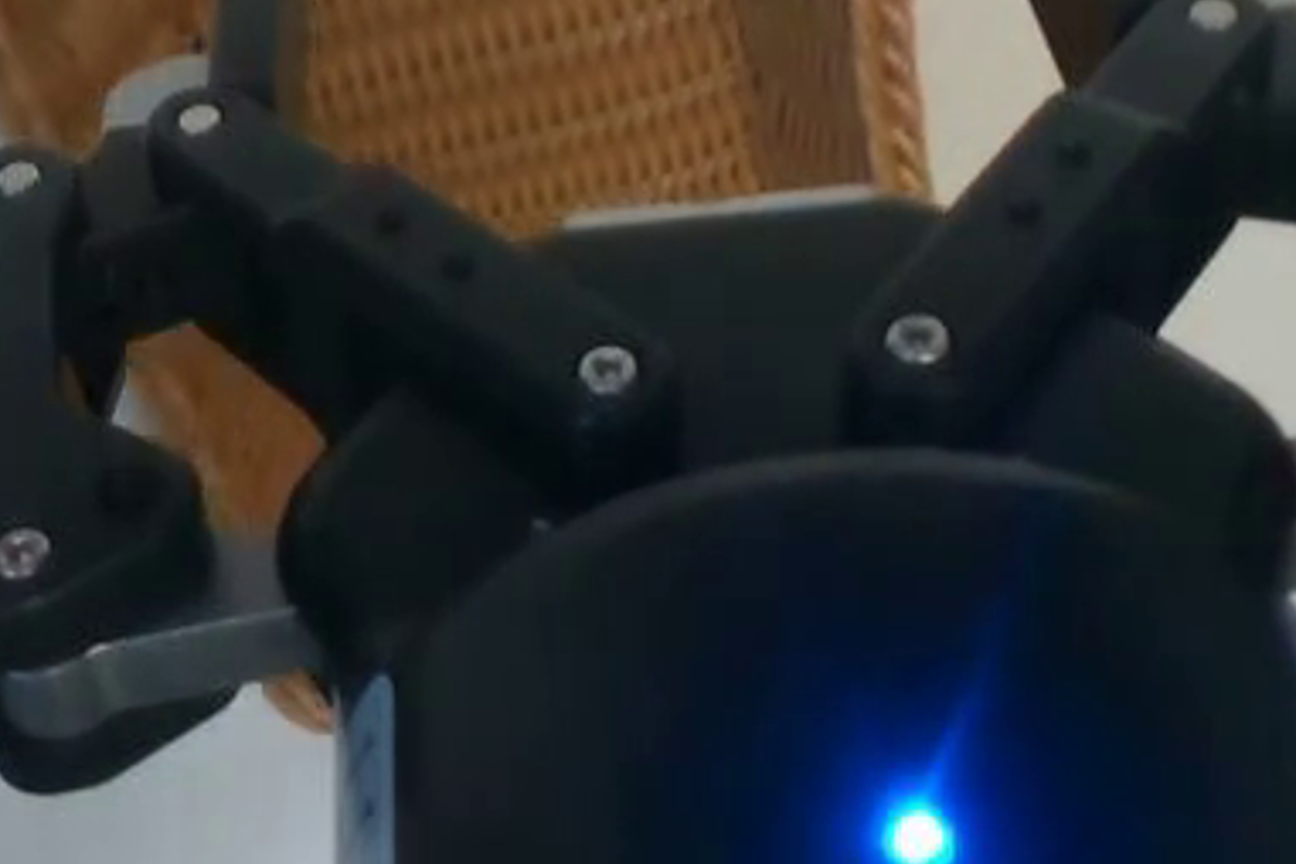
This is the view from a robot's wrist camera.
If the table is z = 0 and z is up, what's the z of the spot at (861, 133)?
6 centimetres.

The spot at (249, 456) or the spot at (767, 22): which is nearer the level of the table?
The spot at (767, 22).

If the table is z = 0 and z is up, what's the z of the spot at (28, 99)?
6 centimetres.

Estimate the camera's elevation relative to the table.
41 centimetres.

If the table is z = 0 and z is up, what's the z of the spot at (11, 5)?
5 centimetres.

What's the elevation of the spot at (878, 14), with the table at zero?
6 centimetres.

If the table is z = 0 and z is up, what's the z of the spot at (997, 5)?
0 centimetres.

